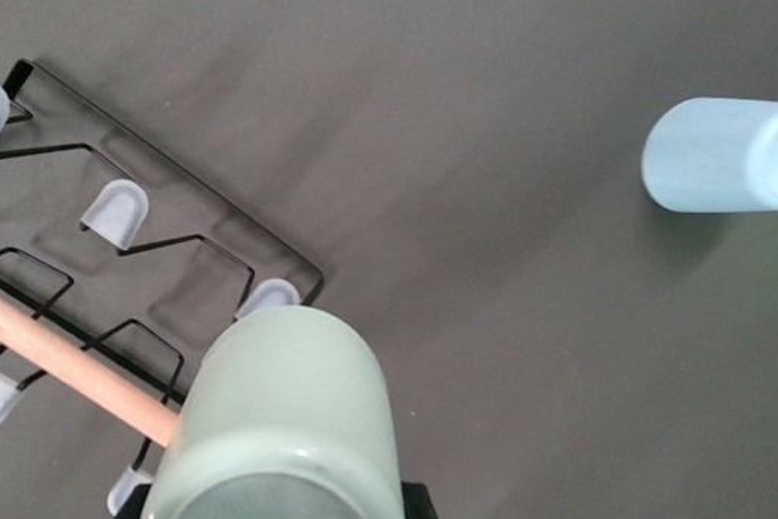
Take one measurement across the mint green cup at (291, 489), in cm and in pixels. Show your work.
True size: about 5.3 cm
Edges: (145, 506), (398, 478)
Size in the image = sqrt((398 - 145)^2 + (506 - 478)^2) = 255 px
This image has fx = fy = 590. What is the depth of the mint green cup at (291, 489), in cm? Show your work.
Depth = focal length * true size / size in the image = 590 * 5.3 / 255 = 12.3 cm
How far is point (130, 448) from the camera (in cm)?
41.9
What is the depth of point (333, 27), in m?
0.356
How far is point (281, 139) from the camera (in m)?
0.371
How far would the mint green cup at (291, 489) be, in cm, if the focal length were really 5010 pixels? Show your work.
Depth = focal length * true size / size in the image = 5010 * 5.3 / 255 = 104.1 cm
